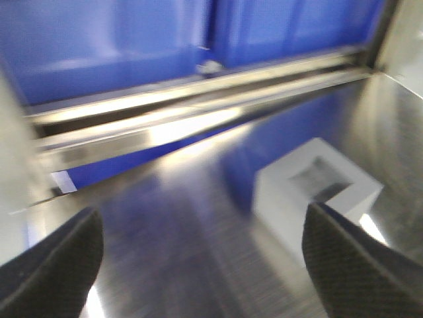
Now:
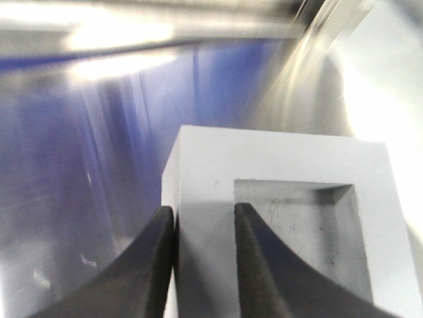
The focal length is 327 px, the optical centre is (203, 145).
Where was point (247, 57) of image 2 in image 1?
[328, 102]
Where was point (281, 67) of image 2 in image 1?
[360, 103]
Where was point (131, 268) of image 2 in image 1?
on the gripper
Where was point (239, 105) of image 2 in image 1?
[334, 140]
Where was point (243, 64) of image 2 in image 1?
[327, 108]
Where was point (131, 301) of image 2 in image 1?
on the gripper
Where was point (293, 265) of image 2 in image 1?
on the gripper
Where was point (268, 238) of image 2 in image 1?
on the gripper
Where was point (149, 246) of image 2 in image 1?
on the gripper
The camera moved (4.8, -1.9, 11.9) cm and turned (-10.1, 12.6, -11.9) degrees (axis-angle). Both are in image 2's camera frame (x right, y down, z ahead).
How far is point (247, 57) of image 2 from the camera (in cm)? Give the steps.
Match in image 1: (328, 102)
Lens distortion: small
With the camera's turn undone = (328, 102) rotated by (10.1, -12.6, 11.9) degrees = (265, 65)
Shift in x = 265 - 247 = 18 px
Pixels from centre = 265 - 203 = 62 px
Depth = (focal length · move right - pixels from centre · move ahead) / shift = (327 · 4.8 - 62 · 11.9) / 18 = (1569.6 - 737.8) / 18 = 831.8 / 18 = 46.2 cm
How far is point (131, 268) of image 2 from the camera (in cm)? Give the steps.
Match in image 1: it moves with the camera, so can't triangulate
Estimated depth ≈ 7.7 cm
